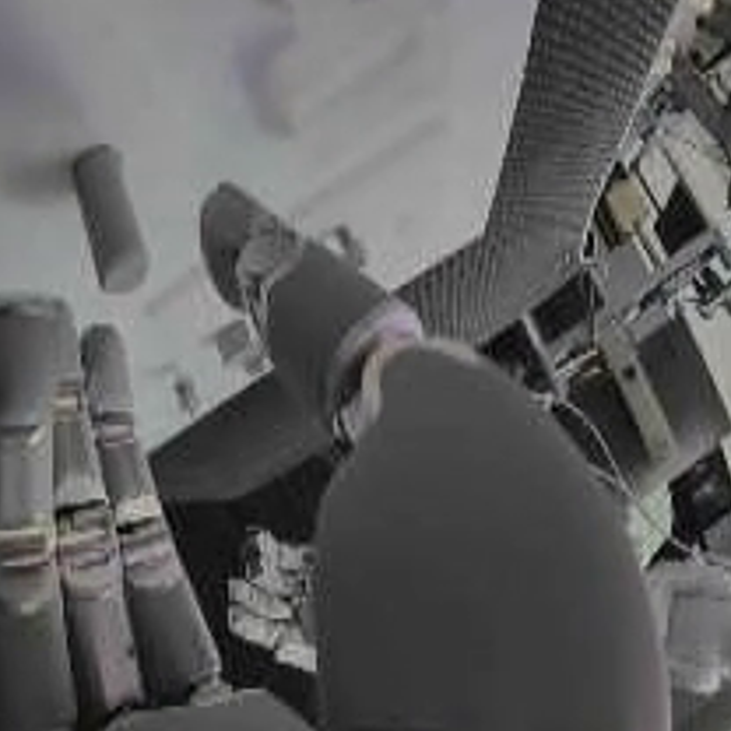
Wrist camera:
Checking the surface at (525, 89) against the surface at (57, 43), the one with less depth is the surface at (57, 43).
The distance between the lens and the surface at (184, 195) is 183 mm.
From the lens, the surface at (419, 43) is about 188 mm away.
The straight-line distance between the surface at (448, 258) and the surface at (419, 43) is 226 mm.
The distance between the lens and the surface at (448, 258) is 407 mm.
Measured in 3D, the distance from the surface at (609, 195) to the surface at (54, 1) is 1498 mm.
